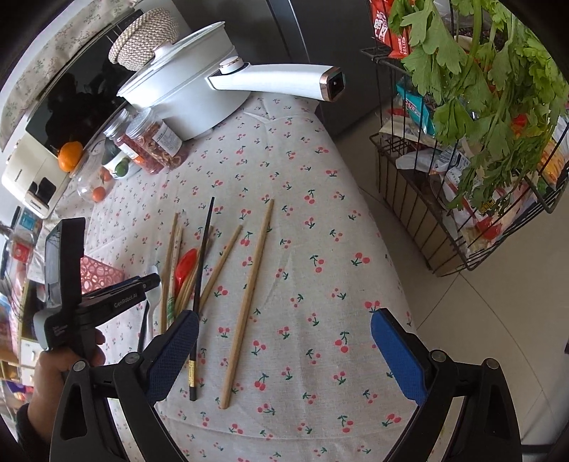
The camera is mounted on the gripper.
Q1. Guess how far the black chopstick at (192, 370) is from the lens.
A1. Approx. 199 millimeters.

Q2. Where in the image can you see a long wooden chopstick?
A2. (249, 295)

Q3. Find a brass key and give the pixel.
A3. Not in view.

